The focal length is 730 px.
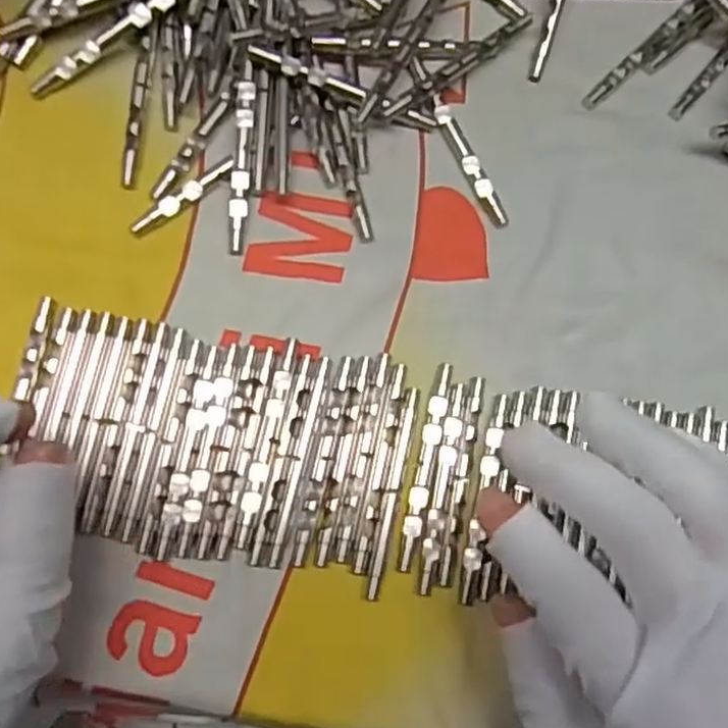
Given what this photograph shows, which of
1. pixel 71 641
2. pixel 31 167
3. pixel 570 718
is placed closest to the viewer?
pixel 570 718

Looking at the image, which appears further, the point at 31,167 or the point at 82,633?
the point at 31,167

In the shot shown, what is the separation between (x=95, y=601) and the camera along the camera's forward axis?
0.23 m

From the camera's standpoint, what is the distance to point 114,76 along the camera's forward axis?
25.4cm

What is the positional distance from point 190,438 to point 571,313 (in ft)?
0.45

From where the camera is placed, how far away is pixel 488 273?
0.26 metres

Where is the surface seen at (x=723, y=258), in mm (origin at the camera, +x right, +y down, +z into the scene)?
(130, -38, 266)

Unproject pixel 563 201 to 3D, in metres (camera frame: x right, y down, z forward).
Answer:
(0.070, -0.057, 0.259)

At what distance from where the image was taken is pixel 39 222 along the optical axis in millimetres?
245

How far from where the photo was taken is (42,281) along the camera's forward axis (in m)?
0.24

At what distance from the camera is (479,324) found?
253 mm

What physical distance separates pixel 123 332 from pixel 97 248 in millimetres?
31

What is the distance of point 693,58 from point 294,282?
0.17 meters

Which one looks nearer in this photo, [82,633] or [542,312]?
[82,633]

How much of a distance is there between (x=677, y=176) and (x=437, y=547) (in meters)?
0.16

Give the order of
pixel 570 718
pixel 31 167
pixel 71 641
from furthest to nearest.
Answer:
pixel 31 167
pixel 71 641
pixel 570 718

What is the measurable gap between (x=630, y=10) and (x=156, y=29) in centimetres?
17.2

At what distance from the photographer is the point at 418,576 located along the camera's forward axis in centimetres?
23.4

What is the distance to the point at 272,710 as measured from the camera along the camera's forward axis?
223mm

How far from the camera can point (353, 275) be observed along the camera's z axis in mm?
252

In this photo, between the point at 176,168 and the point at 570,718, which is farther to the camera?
the point at 176,168

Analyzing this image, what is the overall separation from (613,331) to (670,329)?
0.02m

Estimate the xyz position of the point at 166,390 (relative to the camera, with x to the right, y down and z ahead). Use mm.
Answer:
(-63, 8, 236)
